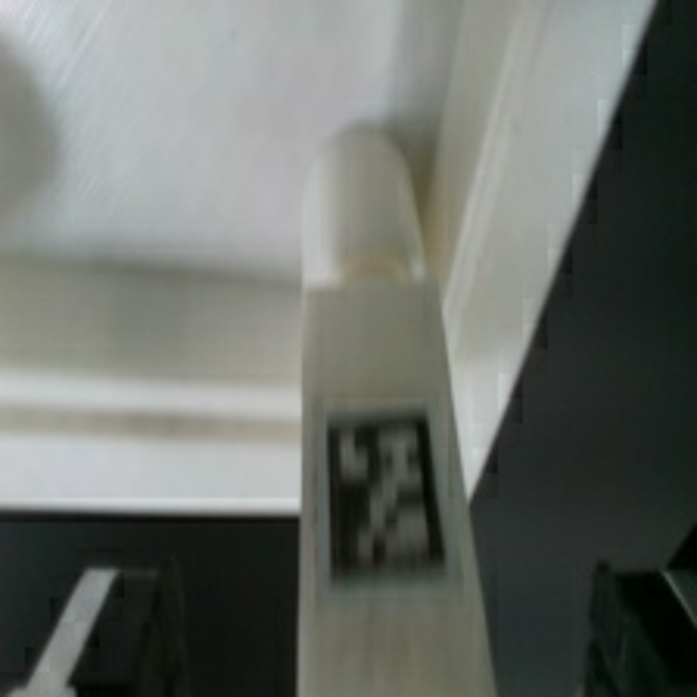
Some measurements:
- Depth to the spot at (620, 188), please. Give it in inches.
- 6.1 in
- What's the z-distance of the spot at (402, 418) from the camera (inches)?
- 3.9 in
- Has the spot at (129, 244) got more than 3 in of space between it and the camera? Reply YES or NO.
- YES
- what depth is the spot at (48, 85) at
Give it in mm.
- 124 mm
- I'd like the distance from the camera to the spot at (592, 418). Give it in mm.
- 203 mm
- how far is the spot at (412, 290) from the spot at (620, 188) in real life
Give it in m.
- 0.085 m
